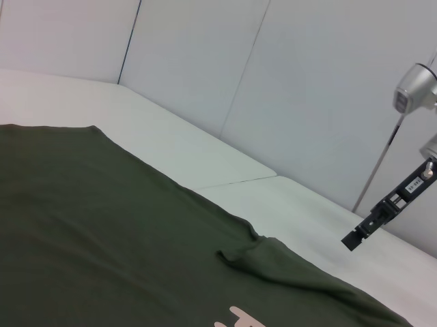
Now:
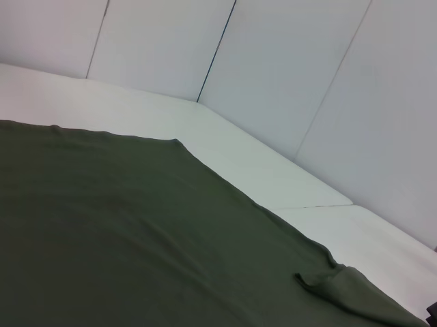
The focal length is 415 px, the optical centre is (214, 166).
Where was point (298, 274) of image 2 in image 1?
[220, 252]
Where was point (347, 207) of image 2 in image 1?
[271, 179]
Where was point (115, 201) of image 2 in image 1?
[23, 200]
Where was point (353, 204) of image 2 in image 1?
[277, 175]
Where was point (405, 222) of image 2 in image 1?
[325, 187]
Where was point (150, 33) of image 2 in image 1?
[57, 14]
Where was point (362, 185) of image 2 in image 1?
[284, 156]
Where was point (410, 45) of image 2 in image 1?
[318, 18]
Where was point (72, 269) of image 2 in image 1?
out of view
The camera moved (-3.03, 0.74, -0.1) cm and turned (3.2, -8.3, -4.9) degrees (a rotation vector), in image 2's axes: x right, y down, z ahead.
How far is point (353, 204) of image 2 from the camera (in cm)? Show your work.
Match in image 1: (277, 175)
Lens distortion: small
Corrected for the turn = (277, 175) rotated by (-3.2, 8.3, 4.9) degrees = (339, 207)
Disparity in x = 339 - 353 = -14 px
Pixels from centre = 339 - 214 = 125 px
Depth = (focal length * move right - pixels from centre * move ahead) / disparity = (415 * (-3.03) - 125 * (-0.1)) / (-14) = (-1257.45 - (-12.5)) / (-14) = -1244.95 / (-14) = 88.9 cm
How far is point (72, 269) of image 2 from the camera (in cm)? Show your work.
Match in image 1: out of view, so can't triangulate
Estimated depth: about 36.3 cm
